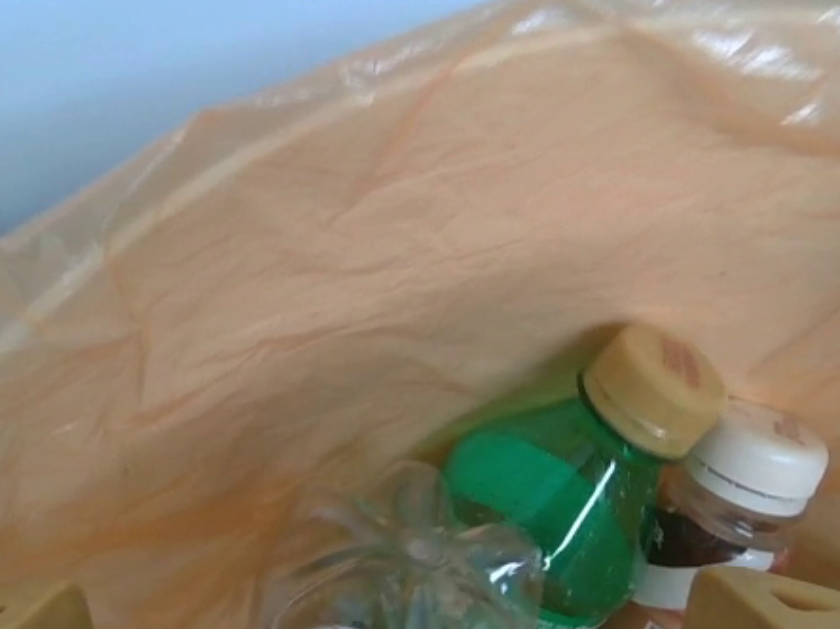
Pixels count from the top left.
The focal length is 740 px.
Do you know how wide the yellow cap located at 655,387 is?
30 mm.
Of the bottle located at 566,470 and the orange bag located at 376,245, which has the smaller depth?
The orange bag.
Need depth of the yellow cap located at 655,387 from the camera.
170 mm.
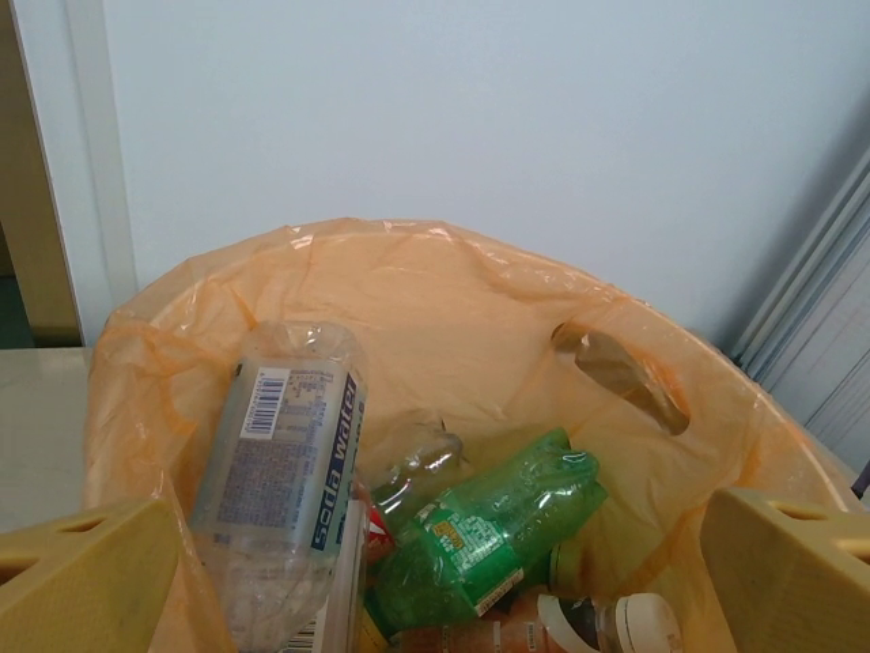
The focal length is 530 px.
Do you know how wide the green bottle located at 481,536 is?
59 mm.
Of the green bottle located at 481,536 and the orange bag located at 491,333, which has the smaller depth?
The green bottle.
